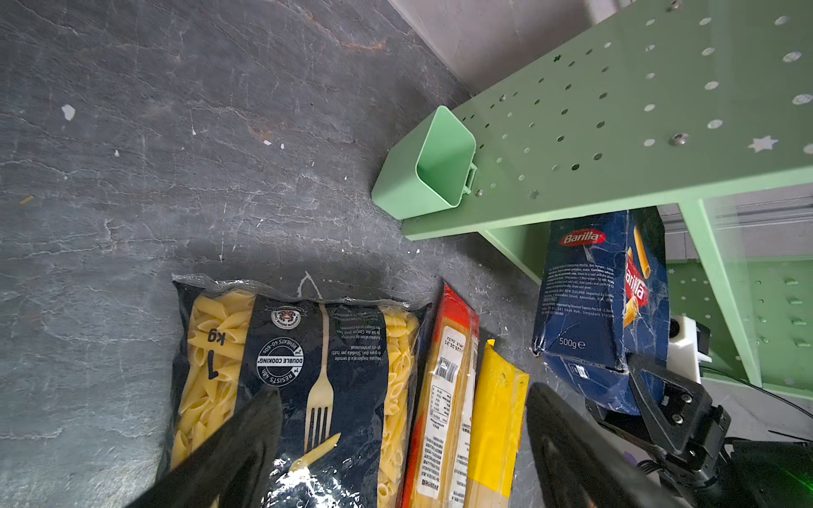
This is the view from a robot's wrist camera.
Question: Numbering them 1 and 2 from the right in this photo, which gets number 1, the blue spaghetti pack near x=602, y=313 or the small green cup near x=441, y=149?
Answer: The blue spaghetti pack

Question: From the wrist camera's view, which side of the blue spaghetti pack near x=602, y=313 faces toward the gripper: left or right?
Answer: Left

